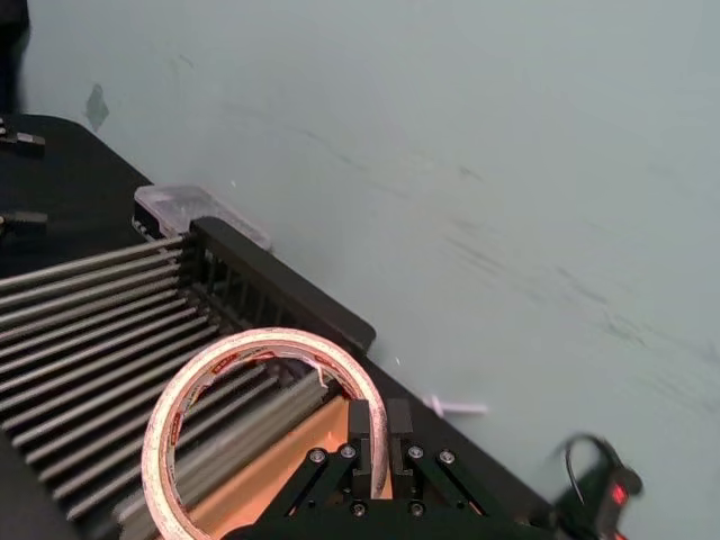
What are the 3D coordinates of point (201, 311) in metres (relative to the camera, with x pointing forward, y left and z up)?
(0.441, 0.160, -0.034)

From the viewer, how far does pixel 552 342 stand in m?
0.364

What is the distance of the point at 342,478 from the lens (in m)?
0.144

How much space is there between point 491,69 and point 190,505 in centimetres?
36.5

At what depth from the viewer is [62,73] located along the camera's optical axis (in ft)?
2.478

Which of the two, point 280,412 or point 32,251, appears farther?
point 32,251

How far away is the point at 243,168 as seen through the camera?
53.7 centimetres

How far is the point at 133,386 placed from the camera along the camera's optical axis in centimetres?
34.2

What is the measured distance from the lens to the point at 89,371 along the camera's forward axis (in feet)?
1.120

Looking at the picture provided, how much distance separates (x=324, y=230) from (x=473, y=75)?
0.214 meters

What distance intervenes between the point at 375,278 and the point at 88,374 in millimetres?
265

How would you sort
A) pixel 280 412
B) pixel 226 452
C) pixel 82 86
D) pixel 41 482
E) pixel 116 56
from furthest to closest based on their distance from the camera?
pixel 82 86 → pixel 116 56 → pixel 280 412 → pixel 226 452 → pixel 41 482

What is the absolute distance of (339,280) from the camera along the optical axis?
0.487 meters

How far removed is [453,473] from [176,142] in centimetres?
60.0

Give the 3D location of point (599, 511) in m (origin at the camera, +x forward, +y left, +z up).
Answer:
(0.321, -0.173, -0.172)

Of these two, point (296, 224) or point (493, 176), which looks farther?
point (296, 224)

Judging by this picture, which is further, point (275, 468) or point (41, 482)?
point (275, 468)

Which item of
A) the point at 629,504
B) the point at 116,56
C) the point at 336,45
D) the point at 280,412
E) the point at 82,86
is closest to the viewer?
the point at 280,412

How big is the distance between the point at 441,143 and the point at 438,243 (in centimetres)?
8.8

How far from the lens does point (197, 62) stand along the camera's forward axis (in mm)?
541

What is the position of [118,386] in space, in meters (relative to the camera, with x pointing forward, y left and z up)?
(0.346, 0.192, -0.087)

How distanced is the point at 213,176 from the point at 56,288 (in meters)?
0.278

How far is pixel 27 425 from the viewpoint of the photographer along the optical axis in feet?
0.970
